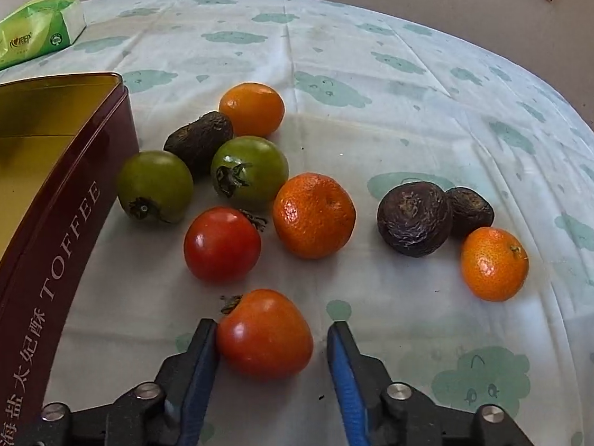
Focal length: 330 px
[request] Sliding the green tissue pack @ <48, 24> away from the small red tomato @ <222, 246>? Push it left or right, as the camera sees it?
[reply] Left.
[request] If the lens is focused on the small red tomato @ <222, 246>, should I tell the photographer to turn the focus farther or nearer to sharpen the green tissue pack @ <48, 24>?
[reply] Farther.
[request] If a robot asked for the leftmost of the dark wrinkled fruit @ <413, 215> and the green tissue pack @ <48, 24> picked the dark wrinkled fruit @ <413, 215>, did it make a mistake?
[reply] Yes.
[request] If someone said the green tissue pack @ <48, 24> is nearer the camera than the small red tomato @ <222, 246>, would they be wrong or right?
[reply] Wrong.
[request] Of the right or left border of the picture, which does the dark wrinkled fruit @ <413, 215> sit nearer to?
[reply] Right.
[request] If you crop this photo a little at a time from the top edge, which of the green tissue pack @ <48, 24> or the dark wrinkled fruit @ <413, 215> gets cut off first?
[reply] The green tissue pack.
